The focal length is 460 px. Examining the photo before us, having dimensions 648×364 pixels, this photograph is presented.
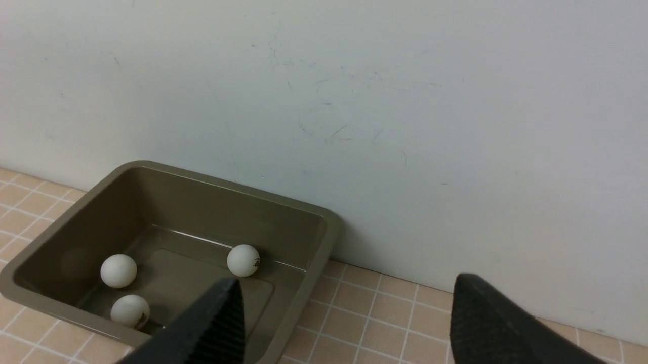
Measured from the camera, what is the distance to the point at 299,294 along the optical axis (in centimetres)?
46.3

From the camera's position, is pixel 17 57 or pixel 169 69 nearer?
pixel 169 69

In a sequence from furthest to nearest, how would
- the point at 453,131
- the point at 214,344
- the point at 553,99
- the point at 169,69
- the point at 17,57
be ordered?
the point at 17,57 → the point at 169,69 → the point at 453,131 → the point at 553,99 → the point at 214,344

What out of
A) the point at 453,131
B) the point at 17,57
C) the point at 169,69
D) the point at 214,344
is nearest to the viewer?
the point at 214,344

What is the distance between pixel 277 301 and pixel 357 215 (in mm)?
143

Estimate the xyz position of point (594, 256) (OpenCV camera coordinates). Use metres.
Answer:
(0.274, 0.069, 0.485)

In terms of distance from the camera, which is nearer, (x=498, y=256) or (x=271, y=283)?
(x=498, y=256)

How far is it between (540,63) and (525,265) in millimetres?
242

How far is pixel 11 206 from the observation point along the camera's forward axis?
660mm

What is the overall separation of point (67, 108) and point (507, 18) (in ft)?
1.747

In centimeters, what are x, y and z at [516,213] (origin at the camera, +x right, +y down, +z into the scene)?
(19.1, 2.4, 48.2)

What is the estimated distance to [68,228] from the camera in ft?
1.723

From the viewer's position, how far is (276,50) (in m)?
0.447

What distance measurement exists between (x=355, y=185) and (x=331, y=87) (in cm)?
12.3

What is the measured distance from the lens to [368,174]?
50.9 cm

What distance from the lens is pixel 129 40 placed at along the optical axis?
19.47 inches

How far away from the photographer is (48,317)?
531mm

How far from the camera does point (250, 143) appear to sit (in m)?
0.534

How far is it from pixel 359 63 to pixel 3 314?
494 mm

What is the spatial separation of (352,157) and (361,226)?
103 mm

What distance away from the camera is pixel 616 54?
0.358 meters

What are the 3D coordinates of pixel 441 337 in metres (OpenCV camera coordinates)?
(0.125, 0.172, 0.535)

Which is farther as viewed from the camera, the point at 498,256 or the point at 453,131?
the point at 498,256
